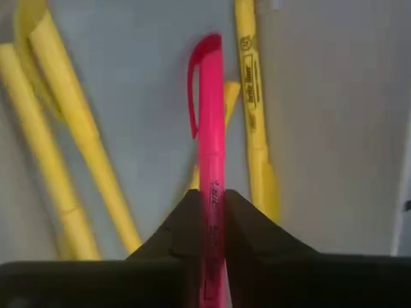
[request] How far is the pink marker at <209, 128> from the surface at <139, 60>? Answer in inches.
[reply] About 2.1 inches, straight-line.
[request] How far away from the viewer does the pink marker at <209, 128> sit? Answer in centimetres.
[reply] The pink marker at <209, 128> sits about 10.7 centimetres away.
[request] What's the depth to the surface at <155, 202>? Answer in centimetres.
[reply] The depth is 15.4 centimetres.
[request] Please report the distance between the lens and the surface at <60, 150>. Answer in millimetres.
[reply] The surface at <60, 150> sits about 129 millimetres away.
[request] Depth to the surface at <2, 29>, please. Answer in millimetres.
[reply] 109 millimetres or so.
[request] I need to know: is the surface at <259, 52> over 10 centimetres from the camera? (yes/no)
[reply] Yes.
